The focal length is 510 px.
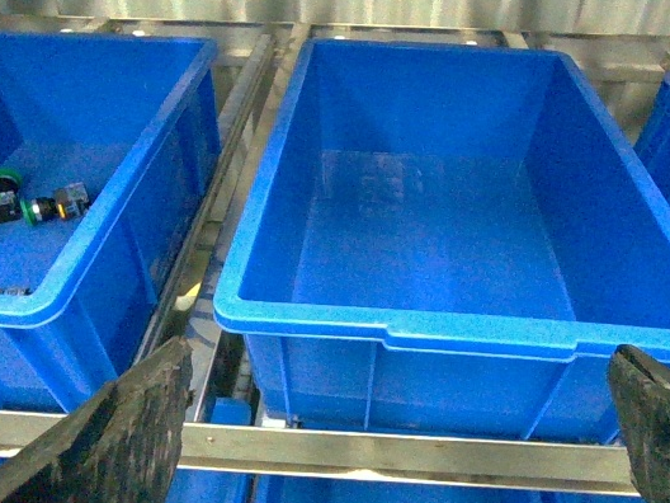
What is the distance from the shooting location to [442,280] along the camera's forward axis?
593mm

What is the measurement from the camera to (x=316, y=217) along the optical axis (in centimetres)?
67.8

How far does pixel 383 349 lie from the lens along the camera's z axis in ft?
1.174

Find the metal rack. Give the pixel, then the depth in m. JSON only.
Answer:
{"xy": [399, 451], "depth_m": 0.413}

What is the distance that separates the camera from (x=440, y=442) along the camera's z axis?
407mm

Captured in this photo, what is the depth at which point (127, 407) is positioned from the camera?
7.9cm

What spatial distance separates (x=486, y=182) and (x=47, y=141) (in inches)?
26.44

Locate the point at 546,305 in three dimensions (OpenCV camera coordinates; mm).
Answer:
(235, 60, 558)

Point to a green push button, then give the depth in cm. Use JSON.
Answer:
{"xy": [70, 200], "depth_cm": 65.2}

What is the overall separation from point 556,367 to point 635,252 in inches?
6.17

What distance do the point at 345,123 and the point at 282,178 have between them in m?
0.289

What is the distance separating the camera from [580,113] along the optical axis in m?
0.577

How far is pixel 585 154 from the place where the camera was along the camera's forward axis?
1.820 ft

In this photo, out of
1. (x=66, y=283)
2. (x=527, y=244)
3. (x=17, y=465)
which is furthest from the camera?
(x=527, y=244)

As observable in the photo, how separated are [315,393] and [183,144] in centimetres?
34.4

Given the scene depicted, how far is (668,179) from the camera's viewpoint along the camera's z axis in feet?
2.025

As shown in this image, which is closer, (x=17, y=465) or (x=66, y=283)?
(x=17, y=465)

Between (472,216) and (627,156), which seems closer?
(627,156)

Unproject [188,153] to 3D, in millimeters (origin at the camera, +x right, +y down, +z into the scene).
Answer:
(-177, -119, 615)
